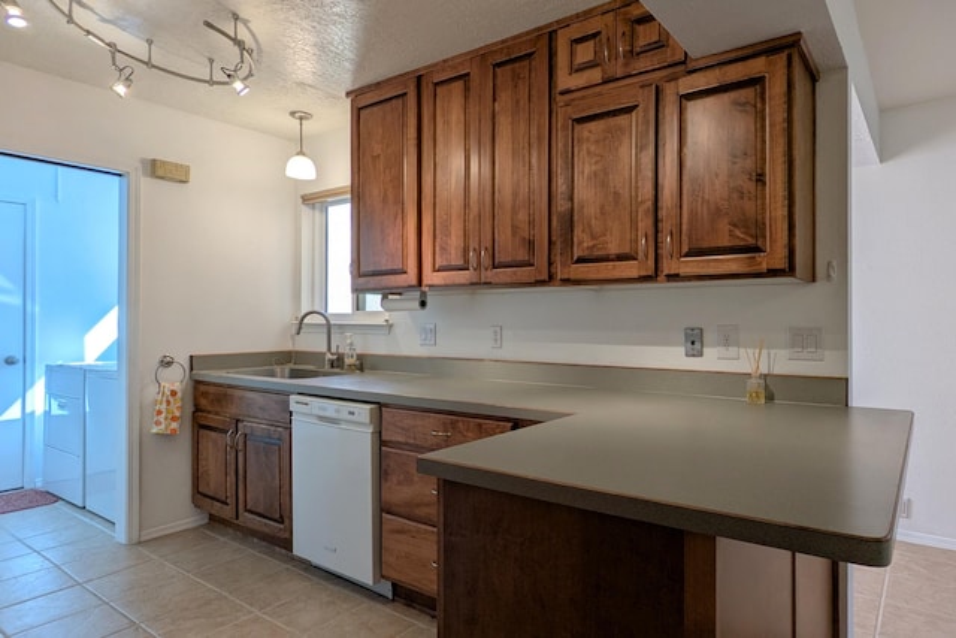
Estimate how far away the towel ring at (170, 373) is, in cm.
318.9
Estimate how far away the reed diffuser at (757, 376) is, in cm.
204.9
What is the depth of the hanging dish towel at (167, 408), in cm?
311.9
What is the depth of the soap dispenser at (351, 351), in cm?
336.7
